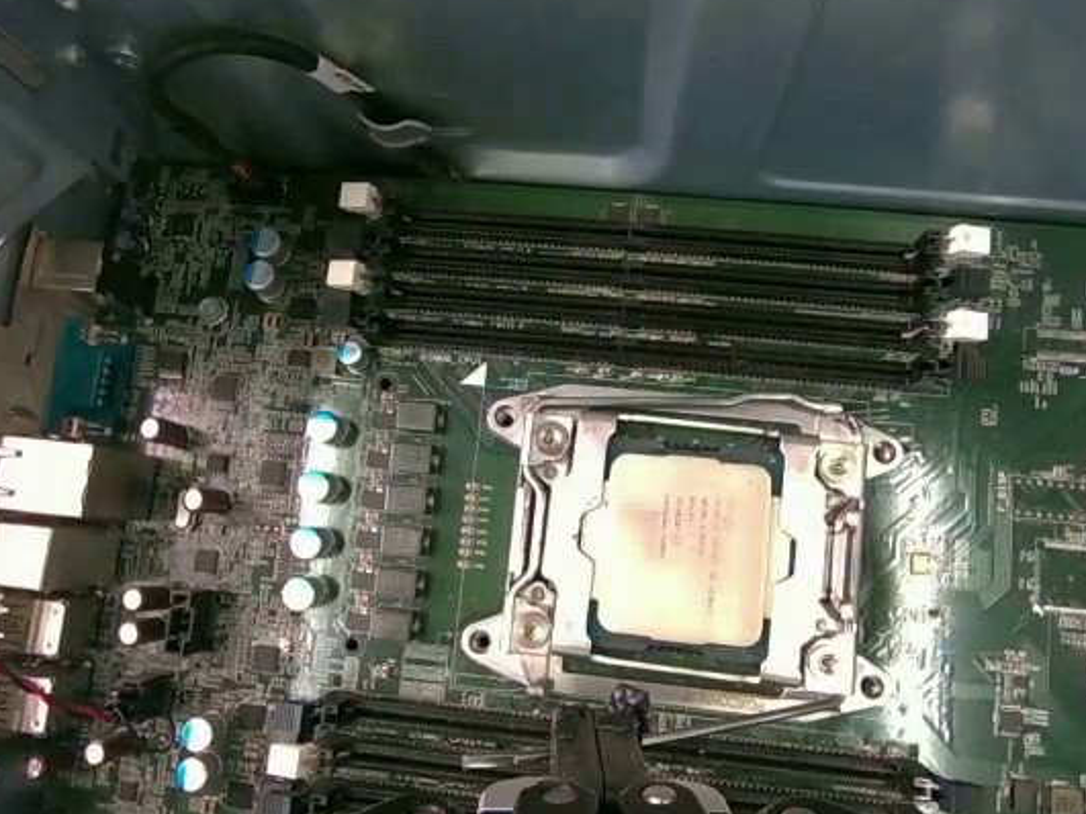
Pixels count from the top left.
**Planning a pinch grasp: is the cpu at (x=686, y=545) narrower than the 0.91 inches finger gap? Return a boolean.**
false

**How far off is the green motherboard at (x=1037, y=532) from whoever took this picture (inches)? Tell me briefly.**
The depth is 7.8 inches.

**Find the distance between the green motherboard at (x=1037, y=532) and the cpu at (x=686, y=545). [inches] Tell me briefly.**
Best guess: 3.4 inches.

